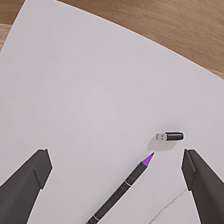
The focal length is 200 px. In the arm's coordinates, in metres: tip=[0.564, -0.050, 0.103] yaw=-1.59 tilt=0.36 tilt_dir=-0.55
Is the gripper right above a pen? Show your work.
Pen: at (117, 194)
Going straight down, the gripper lands at: (104, 128)
Offset right in the image ~ 0.012 m
Offset up in the image ~ -0.085 m
Image right, in the arm's axes = (cos(yaw), sin(yaw)) = (cos(-1.59), sin(-1.59)) = (-0.019, -1.000)
Image up, in the arm's axes = (-sin(yaw), cos(yaw)) = (1.000, -0.019)
Move = offset right * image right + offset up * image up = 0.012 * (-0.019, -1.000) + (-0.085) * (1.000, -0.019) = (-0.085, -0.010) m
Target = tip + move = (0.564, -0.050) + (-0.085, -0.010) = (0.479, -0.060) m
Distance to move = sqrt((-0.085)**2 + (-0.010)**2) = 0.086 m
Lined up (within 0.02 m)? 0.086 >= 0.02, so no
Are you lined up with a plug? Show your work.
Plug: at (169, 136)
Going straight down, the gripper lands at: (104, 128)
Offset right in the image ~ 0.078 m
Offset up in the image ~ -0.012 m
Image right, in the arm's axes = (cos(yaw), sin(yaw)) = (cos(-1.59), sin(-1.59)) = (-0.019, -1.000)
Image up, in the arm's axes = (-sin(yaw), cos(yaw)) = (1.000, -0.019)
Move = offset right * image right + offset up * image up = 0.078 * (-0.019, -1.000) + (-0.012) * (1.000, -0.019) = (-0.013, -0.078) m
Target = tip + move = (0.564, -0.050) + (-0.013, -0.078) = (0.551, -0.128) m
Distance to move = sqrt((-0.013)**2 + (-0.078)**2) = 0.079 m
Lined up (within 0.02 m)? 0.079 >= 0.02, so no
